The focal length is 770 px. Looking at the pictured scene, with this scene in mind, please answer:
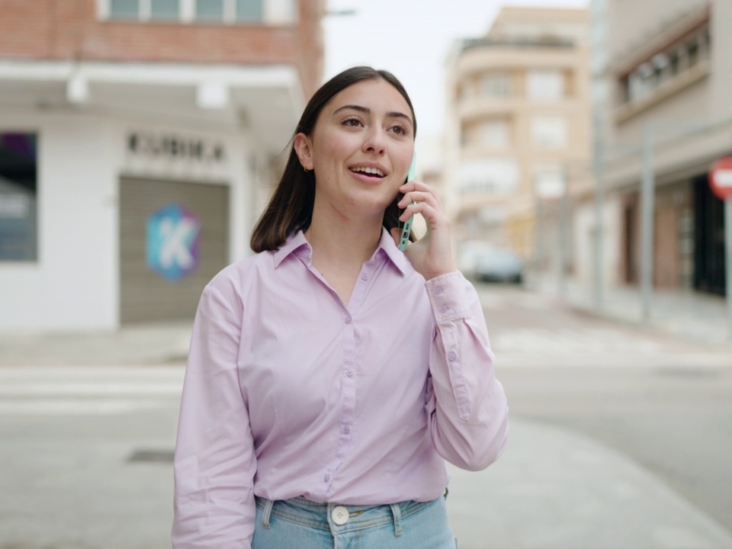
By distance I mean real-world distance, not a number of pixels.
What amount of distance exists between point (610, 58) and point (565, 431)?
1015 inches

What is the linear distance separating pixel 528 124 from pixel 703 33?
3566 cm

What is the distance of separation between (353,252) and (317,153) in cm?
26

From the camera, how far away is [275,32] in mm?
13102

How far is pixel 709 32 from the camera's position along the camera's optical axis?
69.6ft

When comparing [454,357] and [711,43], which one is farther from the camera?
[711,43]

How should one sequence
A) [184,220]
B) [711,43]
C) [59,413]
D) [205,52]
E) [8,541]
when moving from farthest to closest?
1. [711,43]
2. [184,220]
3. [205,52]
4. [59,413]
5. [8,541]

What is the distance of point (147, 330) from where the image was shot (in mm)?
14031

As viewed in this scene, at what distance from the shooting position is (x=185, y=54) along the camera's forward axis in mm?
12999

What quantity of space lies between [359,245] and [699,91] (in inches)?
880

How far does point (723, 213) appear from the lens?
72.9 ft

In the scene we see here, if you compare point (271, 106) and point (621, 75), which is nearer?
point (271, 106)

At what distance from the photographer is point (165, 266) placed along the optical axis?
15266 mm

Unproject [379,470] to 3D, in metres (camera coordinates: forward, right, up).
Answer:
(1.76, 0.03, -0.45)

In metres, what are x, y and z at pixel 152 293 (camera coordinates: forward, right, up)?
(15.09, -4.23, -0.37)

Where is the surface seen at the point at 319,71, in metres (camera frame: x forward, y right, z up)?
(23.15, -1.42, 6.14)

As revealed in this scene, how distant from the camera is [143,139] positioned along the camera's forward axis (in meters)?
14.6

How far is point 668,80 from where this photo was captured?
958 inches

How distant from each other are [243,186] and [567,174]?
11.8 meters

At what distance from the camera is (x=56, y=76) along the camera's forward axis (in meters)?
12.7

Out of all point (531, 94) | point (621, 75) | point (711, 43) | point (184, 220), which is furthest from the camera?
point (531, 94)

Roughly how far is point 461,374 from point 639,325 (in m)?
15.4

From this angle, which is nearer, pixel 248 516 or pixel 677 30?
pixel 248 516
